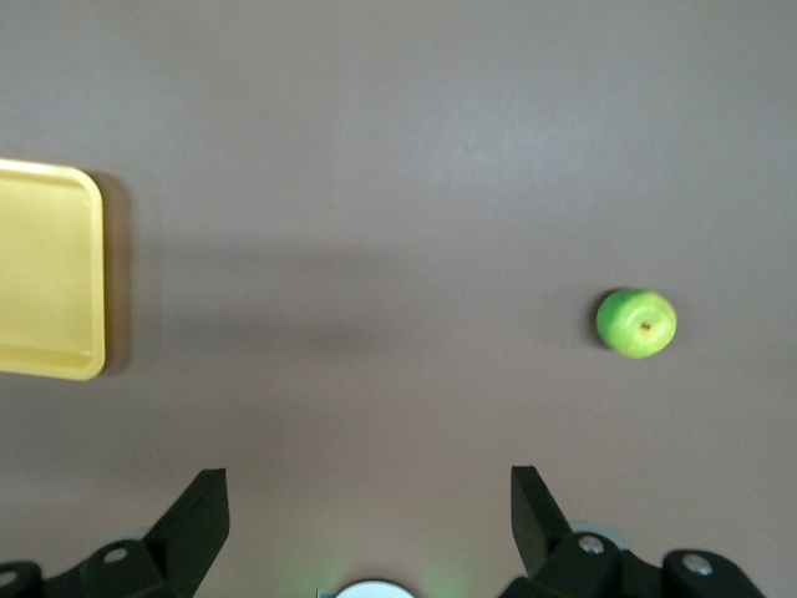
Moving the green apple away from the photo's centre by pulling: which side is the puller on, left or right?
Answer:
right
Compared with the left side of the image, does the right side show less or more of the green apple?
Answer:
more
